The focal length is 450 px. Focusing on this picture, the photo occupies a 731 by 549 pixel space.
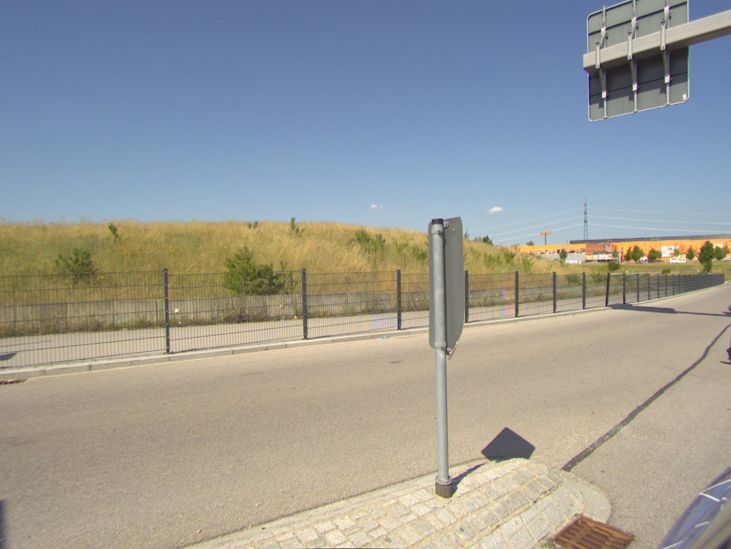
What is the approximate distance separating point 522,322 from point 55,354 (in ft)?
35.5

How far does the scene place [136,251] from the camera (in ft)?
58.2

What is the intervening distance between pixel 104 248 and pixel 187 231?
250 inches

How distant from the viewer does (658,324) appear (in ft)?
42.7

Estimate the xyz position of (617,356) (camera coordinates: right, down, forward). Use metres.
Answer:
(4.35, 1.35, 8.01)

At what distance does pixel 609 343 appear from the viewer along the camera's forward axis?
9346mm

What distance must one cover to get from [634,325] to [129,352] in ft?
40.5

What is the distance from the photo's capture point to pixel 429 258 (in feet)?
95.7

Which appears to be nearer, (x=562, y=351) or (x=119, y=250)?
(x=562, y=351)

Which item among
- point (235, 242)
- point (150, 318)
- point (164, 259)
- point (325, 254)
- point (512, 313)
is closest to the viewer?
point (150, 318)

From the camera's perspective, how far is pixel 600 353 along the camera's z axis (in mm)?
8195

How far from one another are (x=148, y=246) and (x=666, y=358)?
16.6 meters

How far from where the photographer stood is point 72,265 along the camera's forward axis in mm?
14359

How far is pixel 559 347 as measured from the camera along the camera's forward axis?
8832 mm

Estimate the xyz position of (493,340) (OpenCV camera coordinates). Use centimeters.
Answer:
(261, 130, 941)

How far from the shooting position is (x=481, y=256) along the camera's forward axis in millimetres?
37824

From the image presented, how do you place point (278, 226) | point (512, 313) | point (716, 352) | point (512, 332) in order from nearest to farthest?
point (716, 352), point (512, 332), point (512, 313), point (278, 226)

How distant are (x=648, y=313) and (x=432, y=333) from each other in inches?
416

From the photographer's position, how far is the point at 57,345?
8525 millimetres

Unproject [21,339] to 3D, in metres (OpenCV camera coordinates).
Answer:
(-7.30, 1.32, 9.39)

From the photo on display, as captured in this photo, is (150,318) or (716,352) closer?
(716,352)

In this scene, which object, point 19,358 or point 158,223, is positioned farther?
point 158,223

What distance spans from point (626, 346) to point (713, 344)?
2047 mm
